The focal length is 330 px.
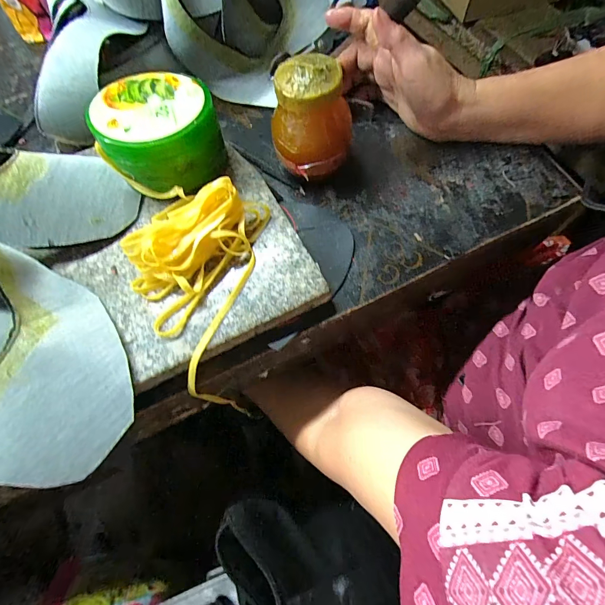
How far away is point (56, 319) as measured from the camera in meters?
0.257

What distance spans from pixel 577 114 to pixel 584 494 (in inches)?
12.40

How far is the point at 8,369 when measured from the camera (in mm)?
229

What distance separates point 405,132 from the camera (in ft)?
1.150

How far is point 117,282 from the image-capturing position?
0.286m

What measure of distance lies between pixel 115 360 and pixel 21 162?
193 mm

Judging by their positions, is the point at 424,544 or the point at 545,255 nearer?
the point at 424,544

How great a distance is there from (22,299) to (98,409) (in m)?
0.106

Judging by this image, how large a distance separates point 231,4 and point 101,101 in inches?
8.32

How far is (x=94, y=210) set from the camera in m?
0.296

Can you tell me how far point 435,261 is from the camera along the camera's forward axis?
0.289 m

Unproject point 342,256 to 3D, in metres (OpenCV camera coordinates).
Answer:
(0.036, -0.041, 0.300)

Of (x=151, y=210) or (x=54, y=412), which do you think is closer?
(x=54, y=412)

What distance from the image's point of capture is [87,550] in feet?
1.747

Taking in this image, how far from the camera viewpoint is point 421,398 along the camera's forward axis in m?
0.374

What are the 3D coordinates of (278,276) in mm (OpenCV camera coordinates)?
(-20, -21, 276)

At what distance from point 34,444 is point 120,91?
0.289 metres

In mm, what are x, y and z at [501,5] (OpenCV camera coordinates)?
(491, -733, 825)

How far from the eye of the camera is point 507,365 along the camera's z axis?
1.013ft

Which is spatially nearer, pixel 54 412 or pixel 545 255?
pixel 54 412

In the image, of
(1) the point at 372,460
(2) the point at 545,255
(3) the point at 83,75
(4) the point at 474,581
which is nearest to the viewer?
(4) the point at 474,581

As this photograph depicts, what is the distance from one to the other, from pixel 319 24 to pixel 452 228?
0.287m

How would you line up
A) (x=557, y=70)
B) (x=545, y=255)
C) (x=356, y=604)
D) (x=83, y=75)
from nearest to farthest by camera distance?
(x=356, y=604), (x=557, y=70), (x=83, y=75), (x=545, y=255)
